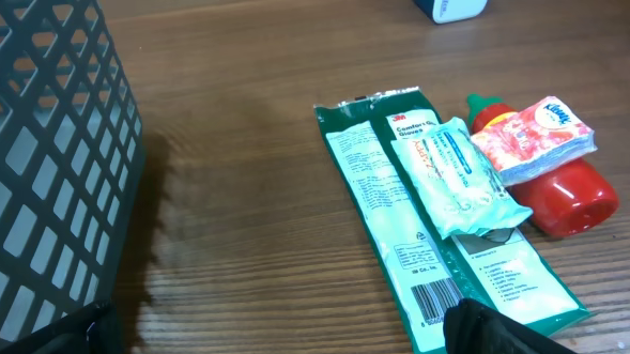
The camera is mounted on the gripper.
Question: Do we move right or left to line up with the red bottle?
Answer: right

Question: Relative to my fingertips, how far to the side is the long green packet?
Answer: right by 0.164 meters

Question: How far should the end effector advance along its axis to be level with the red bottle?
Answer: around 0.174 meters

Question: After a 0.34 meters push forward along its pointing axis, is the end effector still shy of the long green packet? (Y/N)
Answer: N

